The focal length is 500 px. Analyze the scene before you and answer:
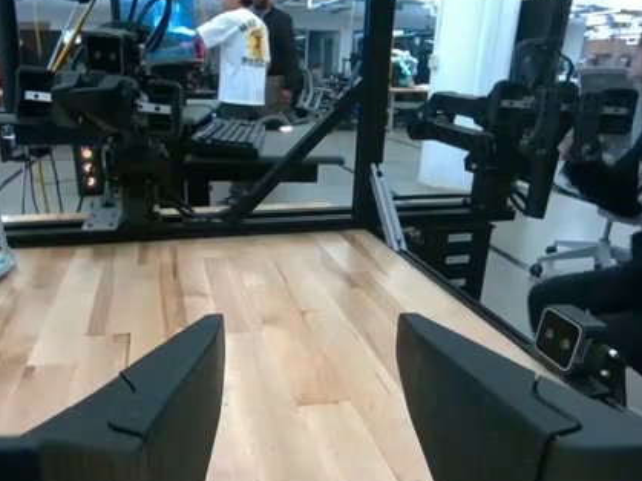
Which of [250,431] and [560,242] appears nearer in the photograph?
[250,431]

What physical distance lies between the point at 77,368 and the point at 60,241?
1.128 feet

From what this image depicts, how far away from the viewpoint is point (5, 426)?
1.093 feet

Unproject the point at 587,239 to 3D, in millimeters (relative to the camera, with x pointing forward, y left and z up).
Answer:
(3183, -1605, 4)

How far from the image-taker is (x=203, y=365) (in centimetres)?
8.0

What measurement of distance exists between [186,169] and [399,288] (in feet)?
2.105

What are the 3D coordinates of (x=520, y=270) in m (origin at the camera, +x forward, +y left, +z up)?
(3.182, -1.210, -0.185)

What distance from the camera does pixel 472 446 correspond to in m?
0.079

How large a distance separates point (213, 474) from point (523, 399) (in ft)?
0.955

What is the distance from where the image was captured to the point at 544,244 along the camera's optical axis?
333.1cm

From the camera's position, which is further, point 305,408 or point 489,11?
point 489,11

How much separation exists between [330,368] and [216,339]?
1.188 feet

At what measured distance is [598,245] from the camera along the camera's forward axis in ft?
9.769

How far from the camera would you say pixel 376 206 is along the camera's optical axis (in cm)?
81.6

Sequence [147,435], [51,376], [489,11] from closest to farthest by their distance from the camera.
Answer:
[147,435] → [51,376] → [489,11]

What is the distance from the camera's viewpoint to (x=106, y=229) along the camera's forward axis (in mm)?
705

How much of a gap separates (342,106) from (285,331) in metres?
0.402

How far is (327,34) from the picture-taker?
4179mm

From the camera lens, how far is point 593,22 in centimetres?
383.0

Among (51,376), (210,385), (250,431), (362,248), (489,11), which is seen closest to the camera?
(210,385)

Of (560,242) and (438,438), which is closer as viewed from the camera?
(438,438)

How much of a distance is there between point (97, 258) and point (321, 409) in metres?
0.419

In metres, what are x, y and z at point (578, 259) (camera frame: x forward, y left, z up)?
(3.043, -1.484, -0.113)
